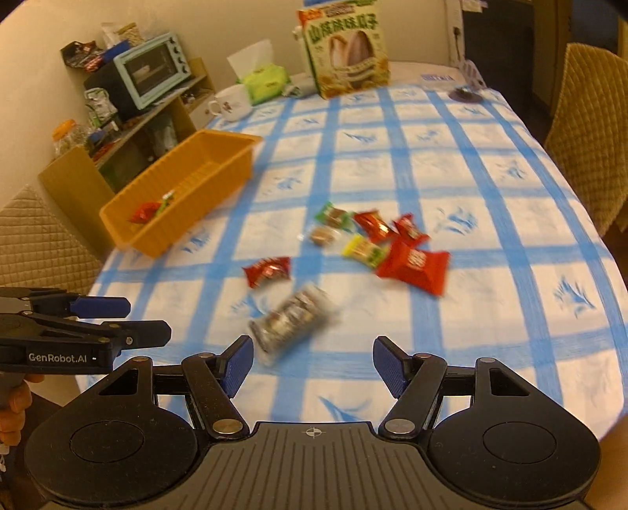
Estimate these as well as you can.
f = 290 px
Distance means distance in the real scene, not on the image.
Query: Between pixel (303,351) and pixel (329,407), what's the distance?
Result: 5.9 cm
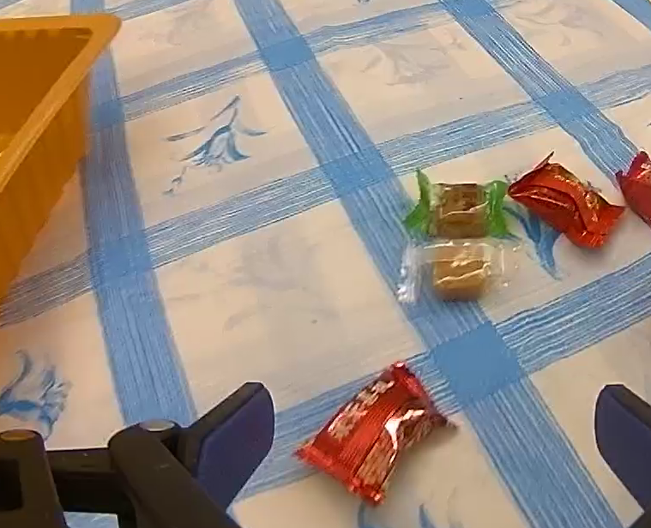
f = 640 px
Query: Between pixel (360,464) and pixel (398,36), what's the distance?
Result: 25.9 cm
